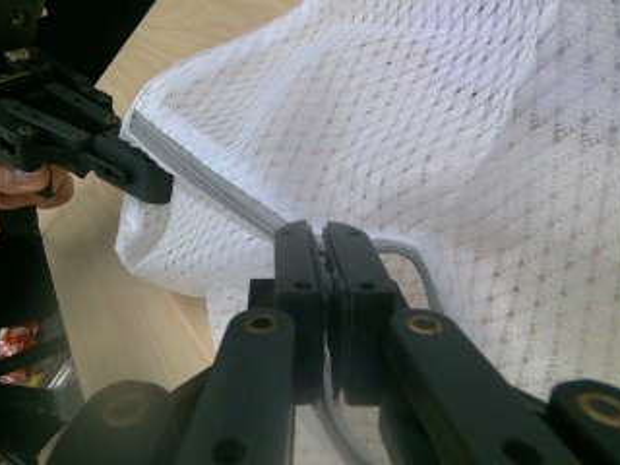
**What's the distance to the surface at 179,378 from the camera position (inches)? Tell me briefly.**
Close to 8.5 inches.

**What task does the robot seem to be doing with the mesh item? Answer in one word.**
Zipping

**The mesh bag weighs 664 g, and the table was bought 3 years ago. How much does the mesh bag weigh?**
The mesh bag weighs 664 g.

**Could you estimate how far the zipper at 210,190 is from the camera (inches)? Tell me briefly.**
6.3 inches or so.

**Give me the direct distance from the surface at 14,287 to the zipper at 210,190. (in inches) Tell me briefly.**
58.5 inches

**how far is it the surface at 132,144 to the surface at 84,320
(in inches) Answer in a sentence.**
It comes to 6.8 inches.

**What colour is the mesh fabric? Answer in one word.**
White

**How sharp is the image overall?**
Slightly soft and grainy

